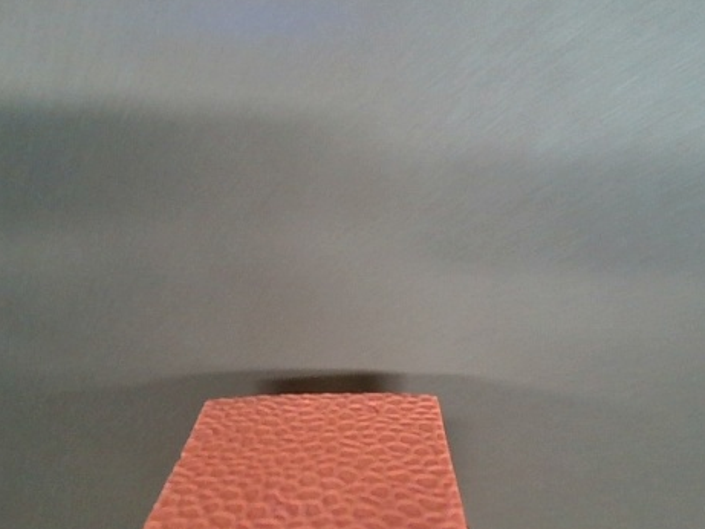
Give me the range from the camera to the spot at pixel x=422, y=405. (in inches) around 5.7 inches
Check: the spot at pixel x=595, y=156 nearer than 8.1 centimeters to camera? no
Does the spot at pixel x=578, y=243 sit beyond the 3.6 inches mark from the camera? yes
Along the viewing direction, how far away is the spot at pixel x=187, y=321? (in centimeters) around 16.8 centimeters
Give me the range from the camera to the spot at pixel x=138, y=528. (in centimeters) around 18.2 centimeters
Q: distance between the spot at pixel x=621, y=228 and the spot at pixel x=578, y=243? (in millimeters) around 13 millimeters
